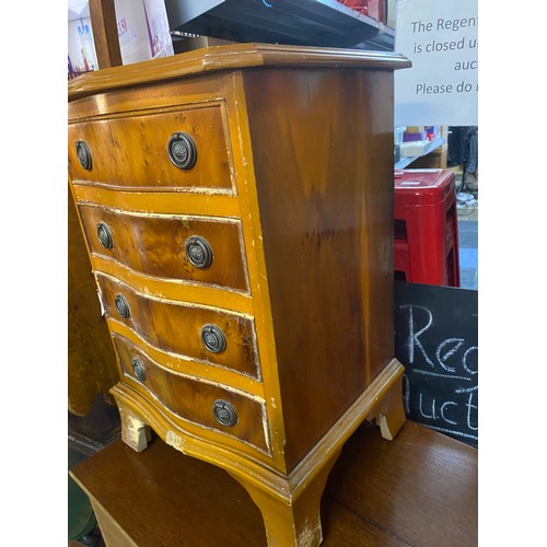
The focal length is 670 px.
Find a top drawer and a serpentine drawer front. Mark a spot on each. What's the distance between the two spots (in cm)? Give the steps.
Top drawer: at (155, 151), depth ≈ 91.4 cm
Serpentine drawer front: at (170, 246), depth ≈ 97.1 cm
Gap in the image plane ≈ 12.7 cm
Depth gap = 97.1 - 91.4 = 5.7 cm
Distance = √(gap in the image plane² + depth gap²) = √(12.7² + 5.7²) = 13.9 cm
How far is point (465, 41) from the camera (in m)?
1.233
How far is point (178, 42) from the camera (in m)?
1.192
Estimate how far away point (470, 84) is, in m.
1.244
